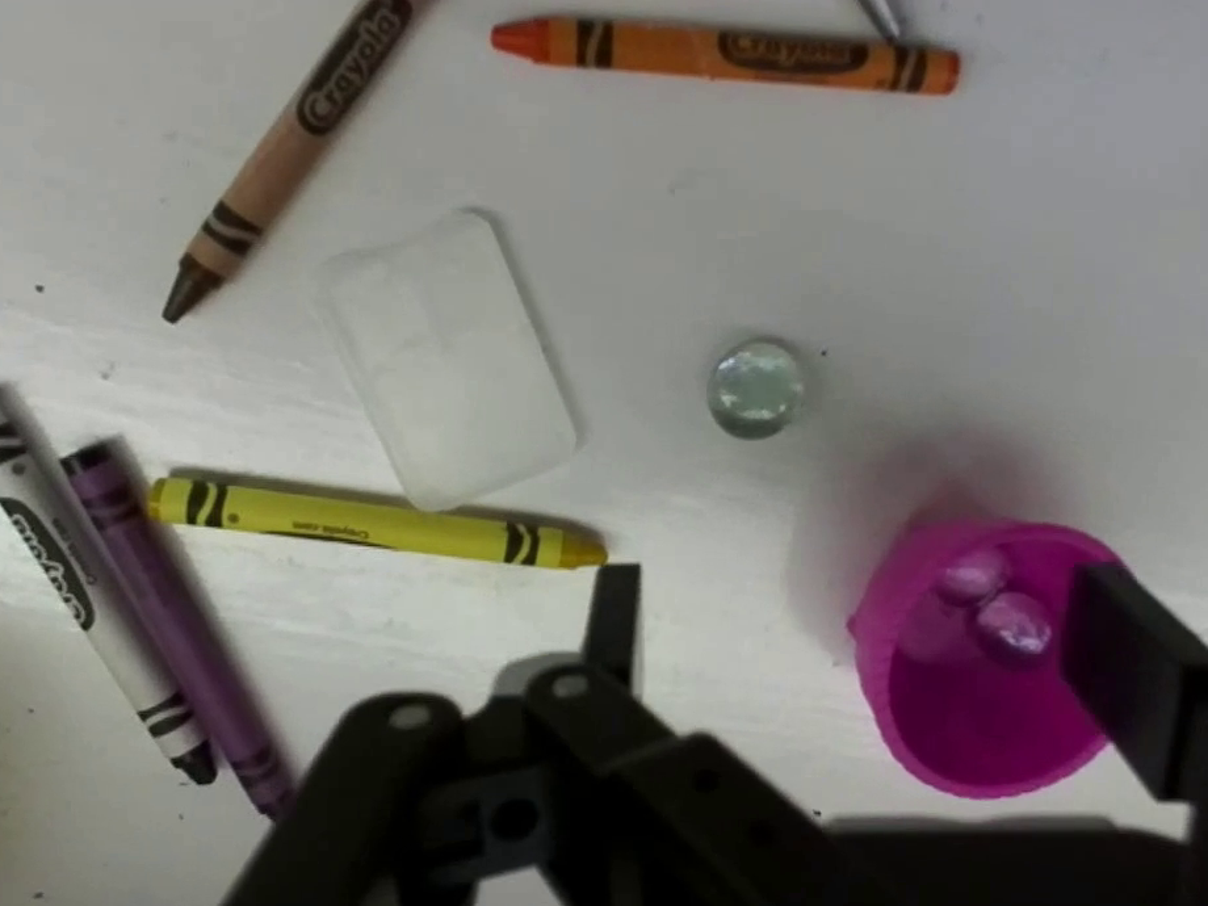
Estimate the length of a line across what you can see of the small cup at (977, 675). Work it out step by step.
Real size: about 5.9 cm
Opposite edges: (970, 797), (988, 521)
Size in the image = sqrt((988 - 970)^2 + (797 - 521)^2) = 277 px
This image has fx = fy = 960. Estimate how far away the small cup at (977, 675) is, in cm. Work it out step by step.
Distance from the camera = focal length * real size / size in the image = 960 * 5.9 / 277 = 20.4 cm
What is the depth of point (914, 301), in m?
0.209
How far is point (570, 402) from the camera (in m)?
0.202
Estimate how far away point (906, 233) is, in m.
0.204
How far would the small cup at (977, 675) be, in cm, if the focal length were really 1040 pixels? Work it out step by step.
Distance from the camera = focal length * real size / size in the image = 1040 * 5.9 / 277 = 22.2 cm
